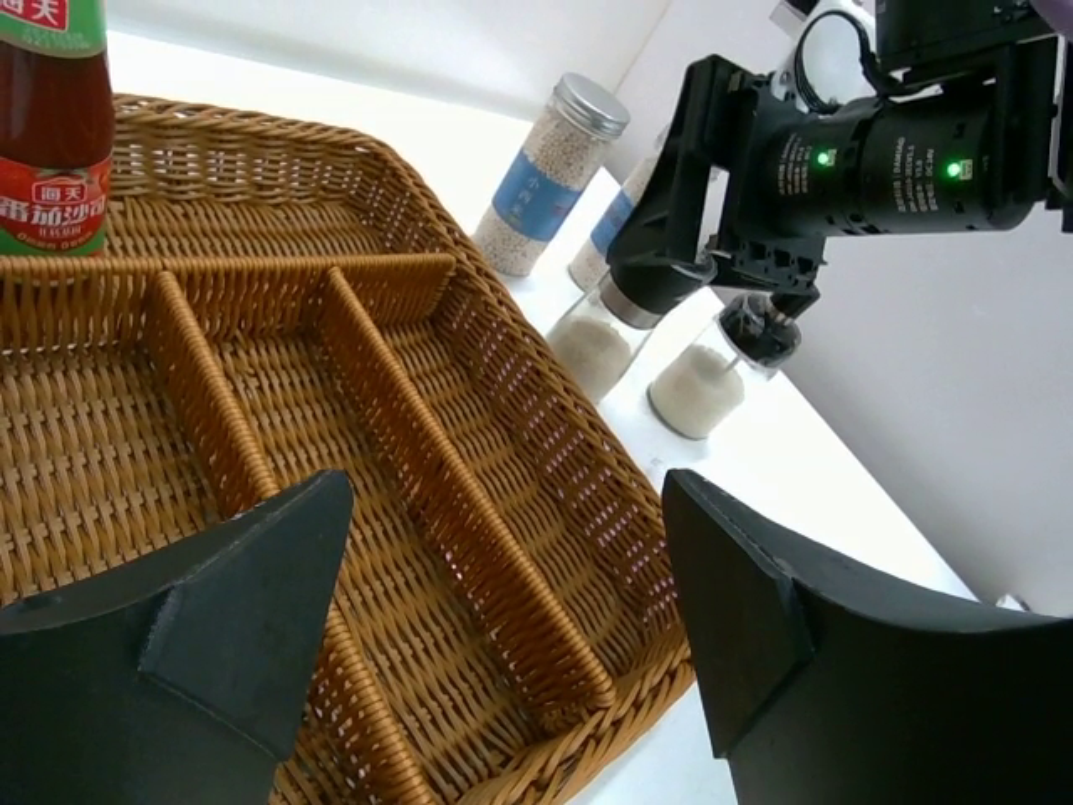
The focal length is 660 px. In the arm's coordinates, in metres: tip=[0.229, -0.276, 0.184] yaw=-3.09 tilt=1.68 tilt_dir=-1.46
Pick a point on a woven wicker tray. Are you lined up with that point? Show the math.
Woven wicker tray: at (493, 678)
Spot straight below the gripper: (347, 677)
Gap right in the image ~ 0.078 m
Gap up in the image ~ 0.037 m
Image right, in the arm's axes = (cos(yaw), sin(yaw)) = (cos(-3.09), sin(-3.09)) = (-0.999, -0.052)
Image up, in the arm's axes = (-sin(yaw), cos(yaw)) = (0.052, -0.999)
Move = gap right * image right + gap up * image up = 0.078 * (-0.999, -0.052) + 0.037 * (0.052, -0.999) = (-0.076, -0.041) m
Goal = tip + move = (0.229, -0.276) + (-0.076, -0.041) = (0.153, -0.317) m
Distance to move = sqrt((-0.076)**2 + (-0.041)**2) = 0.086 m
Lined up (within 0.02 m)? 0.086 >= 0.02, so no
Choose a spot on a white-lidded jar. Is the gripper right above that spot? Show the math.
White-lidded jar: at (560, 158)
Spot straight below the gripper: (347, 677)
Gap right in the image ~ 0.062 m
Gap up in the image ~ 0.370 m
Image right, in the arm's axes = (cos(yaw), sin(yaw)) = (cos(-3.09), sin(-3.09)) = (-0.999, -0.052)
Image up, in the arm's axes = (-sin(yaw), cos(yaw)) = (0.052, -0.999)
Move = gap right * image right + gap up * image up = 0.062 * (-0.999, -0.052) + 0.370 * (0.052, -0.999) = (-0.043, -0.373) m
Goal = tip + move = (0.229, -0.276) + (-0.043, -0.373) = (0.186, -0.649) m
Distance to move = sqrt((-0.043)**2 + (-0.373)**2) = 0.375 m
Lined up (within 0.02 m)? 0.375 >= 0.02, so no
